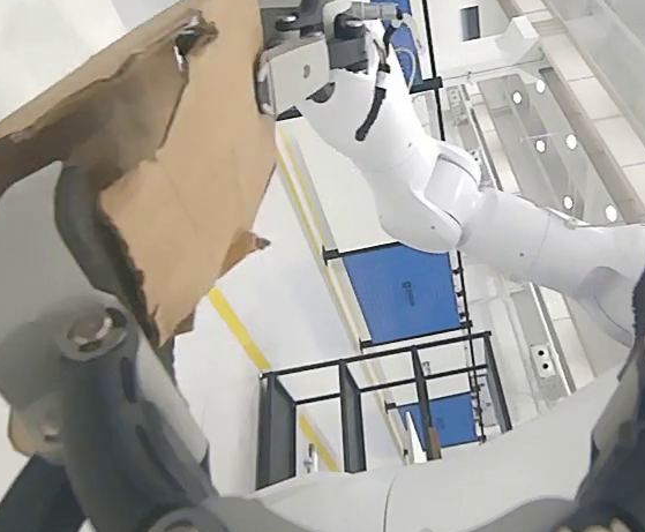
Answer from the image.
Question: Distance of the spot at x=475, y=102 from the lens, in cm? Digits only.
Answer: 635.3

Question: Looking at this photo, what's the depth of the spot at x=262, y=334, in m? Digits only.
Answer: 2.828

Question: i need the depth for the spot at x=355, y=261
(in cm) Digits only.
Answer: 448.4

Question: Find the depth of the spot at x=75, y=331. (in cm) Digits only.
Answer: 8.5

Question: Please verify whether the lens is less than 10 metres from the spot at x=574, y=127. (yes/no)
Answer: Yes

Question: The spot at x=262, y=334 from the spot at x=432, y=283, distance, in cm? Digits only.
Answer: 197.3

